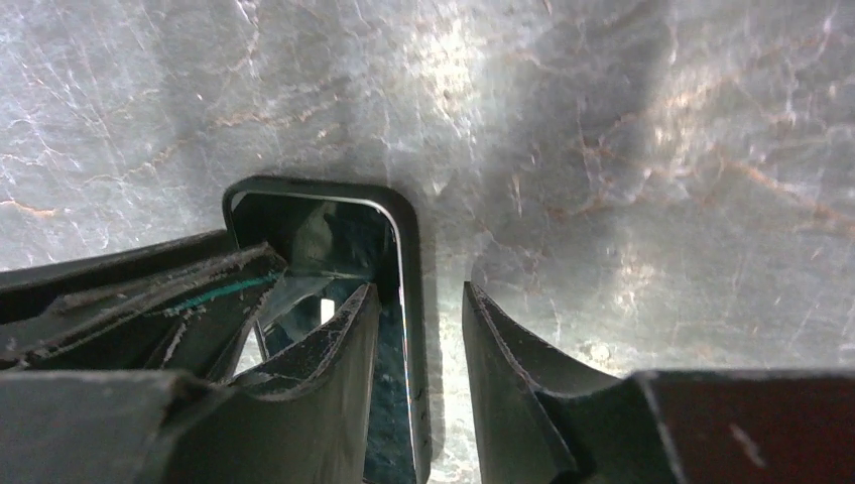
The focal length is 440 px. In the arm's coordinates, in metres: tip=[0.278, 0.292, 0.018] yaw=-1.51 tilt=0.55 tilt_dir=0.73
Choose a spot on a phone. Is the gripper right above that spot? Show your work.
Phone: at (340, 227)
Where the gripper would land: (427, 282)
Gap right in the picture ≈ -0.030 m
Gap up in the picture ≈ 0.020 m
Picture right, in the arm's axes = (cos(yaw), sin(yaw)) = (cos(-1.51), sin(-1.51)) = (0.061, -0.998)
Picture up, in the arm's axes = (-sin(yaw), cos(yaw)) = (0.998, 0.061)
Move = gap right × picture right + gap up × picture up = -0.030 × (0.061, -0.998) + 0.020 × (0.998, 0.061) = (0.018, 0.031) m
Goal = tip + move = (0.278, 0.292) + (0.018, 0.031) = (0.296, 0.323) m
Distance to move = √(0.018² + 0.031²) = 0.036 m
Lined up (within 0.02 m)? 0.036 ≥ 0.02, so no
